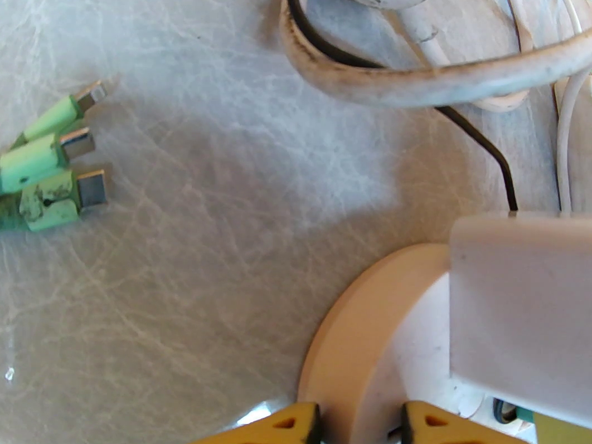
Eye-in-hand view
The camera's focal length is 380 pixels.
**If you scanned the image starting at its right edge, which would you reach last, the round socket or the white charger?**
The round socket.

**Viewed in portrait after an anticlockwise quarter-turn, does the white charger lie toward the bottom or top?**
Top.

